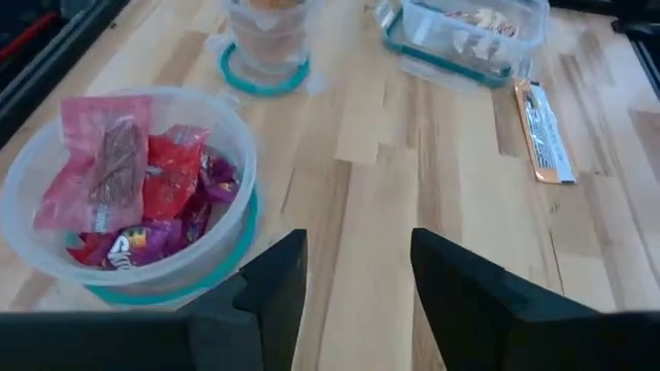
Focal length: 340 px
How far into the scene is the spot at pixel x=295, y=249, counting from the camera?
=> 3.4 inches
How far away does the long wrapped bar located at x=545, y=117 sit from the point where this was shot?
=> 15.9 inches
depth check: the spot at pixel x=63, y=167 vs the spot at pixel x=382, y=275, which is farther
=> the spot at pixel x=382, y=275
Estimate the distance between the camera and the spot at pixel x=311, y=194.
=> 12.8 inches
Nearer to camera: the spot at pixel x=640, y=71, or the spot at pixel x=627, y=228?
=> the spot at pixel x=627, y=228
